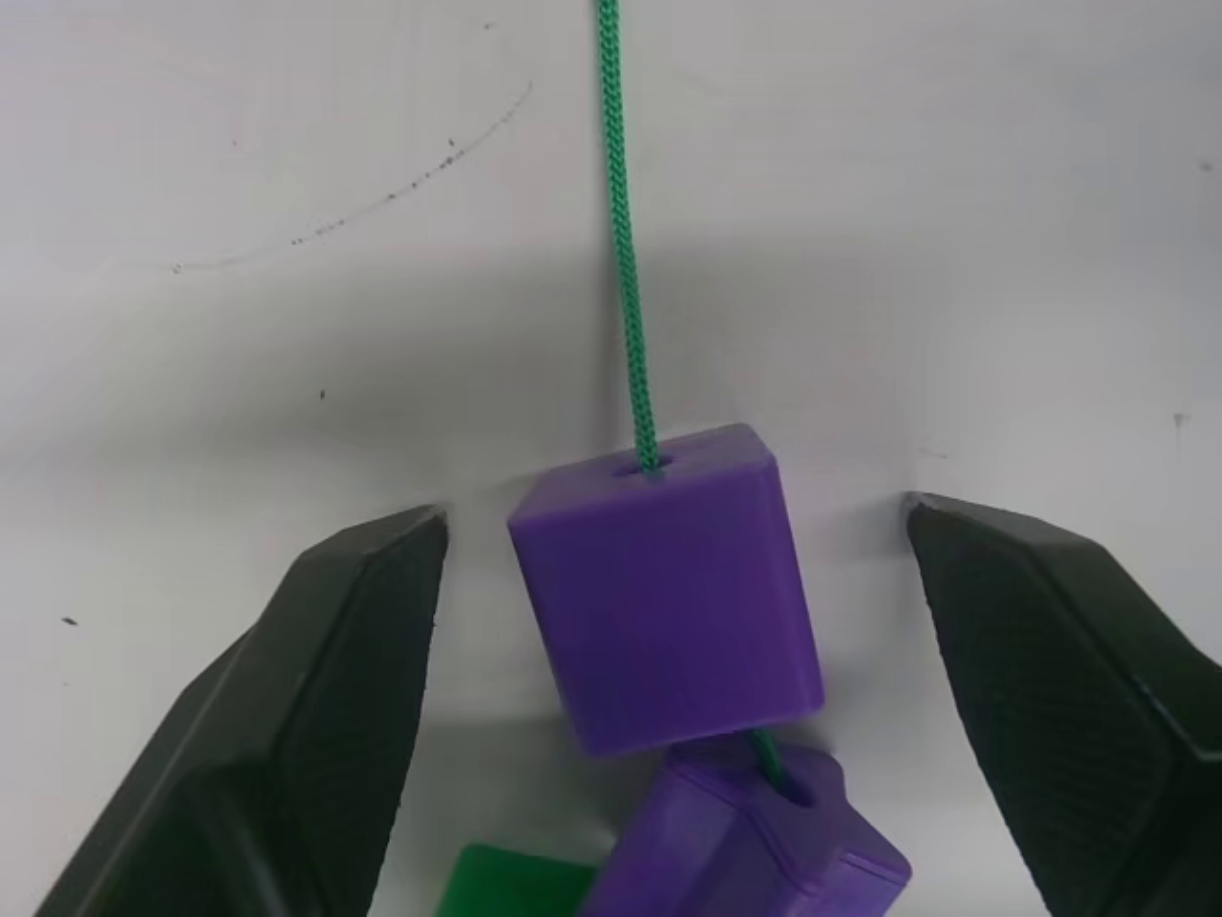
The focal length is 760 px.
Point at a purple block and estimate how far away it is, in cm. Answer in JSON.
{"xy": [663, 583], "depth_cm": 8.2}
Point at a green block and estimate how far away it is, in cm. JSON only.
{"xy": [493, 883], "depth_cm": 10.8}
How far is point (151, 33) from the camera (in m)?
0.10
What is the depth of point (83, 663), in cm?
11.5
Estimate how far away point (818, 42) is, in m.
0.09
